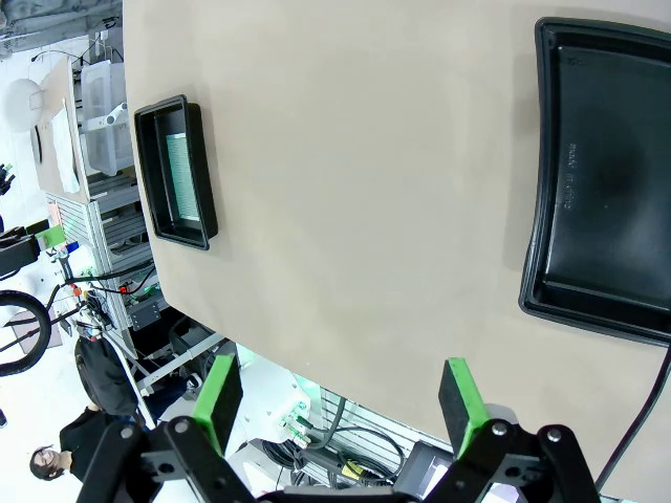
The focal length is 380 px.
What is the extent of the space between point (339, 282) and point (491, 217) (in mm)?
166

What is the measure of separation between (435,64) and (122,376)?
175.0 centimetres

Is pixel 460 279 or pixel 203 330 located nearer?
pixel 460 279

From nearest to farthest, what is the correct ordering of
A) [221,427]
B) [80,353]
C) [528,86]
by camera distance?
[221,427]
[528,86]
[80,353]

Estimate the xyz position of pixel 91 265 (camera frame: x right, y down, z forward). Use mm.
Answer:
(-1026, 21, 1358)

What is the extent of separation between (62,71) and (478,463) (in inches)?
64.37

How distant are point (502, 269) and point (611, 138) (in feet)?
0.414

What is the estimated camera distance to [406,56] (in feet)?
0.803

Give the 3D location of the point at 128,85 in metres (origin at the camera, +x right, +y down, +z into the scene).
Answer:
(-0.327, -0.277, 0.487)

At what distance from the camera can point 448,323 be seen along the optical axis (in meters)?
0.309

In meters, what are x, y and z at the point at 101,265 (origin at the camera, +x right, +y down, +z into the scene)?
(-0.965, 0.021, 1.347)

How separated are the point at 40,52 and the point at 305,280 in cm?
317.0

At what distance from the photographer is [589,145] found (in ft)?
0.632

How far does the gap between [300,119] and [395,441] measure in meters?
0.565

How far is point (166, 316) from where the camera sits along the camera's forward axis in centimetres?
246.2

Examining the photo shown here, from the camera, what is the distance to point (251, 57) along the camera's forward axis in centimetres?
32.9

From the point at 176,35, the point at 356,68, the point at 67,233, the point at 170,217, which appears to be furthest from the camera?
the point at 67,233

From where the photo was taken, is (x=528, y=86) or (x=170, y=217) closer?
(x=528, y=86)

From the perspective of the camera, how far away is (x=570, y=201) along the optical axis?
21.3 centimetres

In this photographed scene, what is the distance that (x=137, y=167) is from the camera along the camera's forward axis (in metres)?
0.544

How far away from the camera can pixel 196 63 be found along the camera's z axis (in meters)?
0.378

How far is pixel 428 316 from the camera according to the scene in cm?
32.0

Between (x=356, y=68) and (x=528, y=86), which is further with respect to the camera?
(x=356, y=68)
